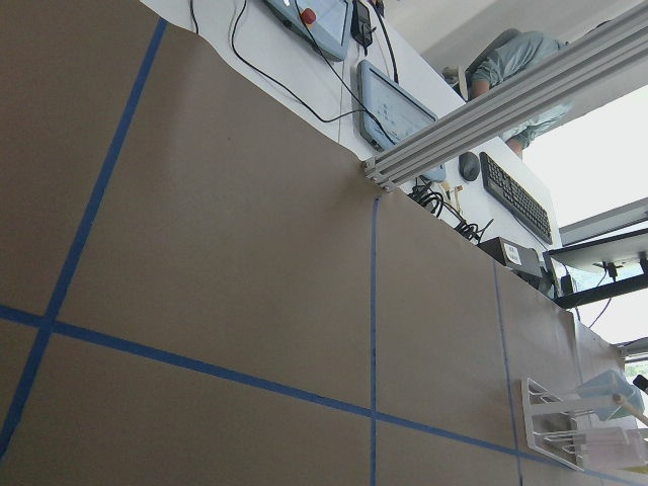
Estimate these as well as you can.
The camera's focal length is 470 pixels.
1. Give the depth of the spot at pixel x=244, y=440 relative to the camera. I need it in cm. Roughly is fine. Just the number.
47
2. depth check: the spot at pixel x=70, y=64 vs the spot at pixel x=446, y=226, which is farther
spot at pixel x=446, y=226
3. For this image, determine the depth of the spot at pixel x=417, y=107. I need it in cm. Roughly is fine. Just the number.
120
